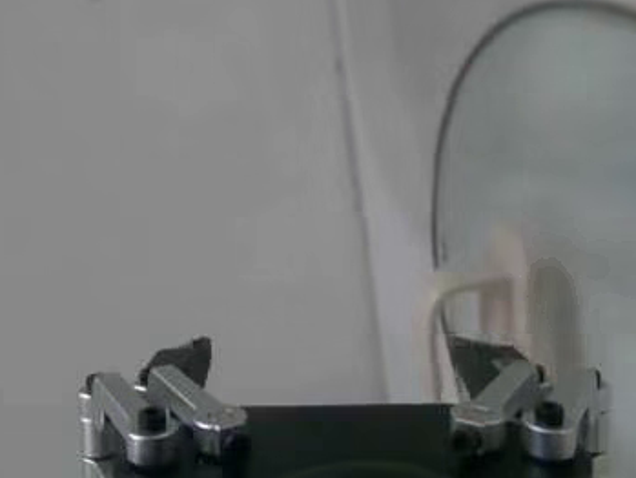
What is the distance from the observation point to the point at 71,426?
620mm

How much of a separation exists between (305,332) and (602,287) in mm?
425

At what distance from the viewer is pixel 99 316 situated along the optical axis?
598mm

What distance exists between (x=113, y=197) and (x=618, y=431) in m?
0.469

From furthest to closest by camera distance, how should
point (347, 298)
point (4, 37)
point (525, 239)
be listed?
point (347, 298) > point (4, 37) > point (525, 239)

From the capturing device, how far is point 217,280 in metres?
0.611

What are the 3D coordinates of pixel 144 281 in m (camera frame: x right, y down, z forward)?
(-0.174, 0.042, 0.598)

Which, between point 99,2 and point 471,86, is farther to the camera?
point 99,2

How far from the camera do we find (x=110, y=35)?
0.538 m

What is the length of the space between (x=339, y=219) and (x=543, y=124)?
1.203 feet

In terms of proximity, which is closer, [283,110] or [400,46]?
[400,46]

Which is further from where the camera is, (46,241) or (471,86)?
(46,241)

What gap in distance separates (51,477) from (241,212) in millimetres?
343

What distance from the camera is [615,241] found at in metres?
0.232

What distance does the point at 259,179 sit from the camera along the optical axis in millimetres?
595

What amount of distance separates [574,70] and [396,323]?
0.363m

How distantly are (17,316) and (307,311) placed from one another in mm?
289

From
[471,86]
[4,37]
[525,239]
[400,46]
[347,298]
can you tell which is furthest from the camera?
[347,298]

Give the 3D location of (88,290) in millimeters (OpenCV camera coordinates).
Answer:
(-228, 51, 590)

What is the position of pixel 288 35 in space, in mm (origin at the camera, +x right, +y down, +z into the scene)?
(-29, -196, 568)

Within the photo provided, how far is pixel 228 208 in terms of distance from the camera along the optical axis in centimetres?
59.6

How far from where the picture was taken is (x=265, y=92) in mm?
576

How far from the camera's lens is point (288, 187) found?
603mm
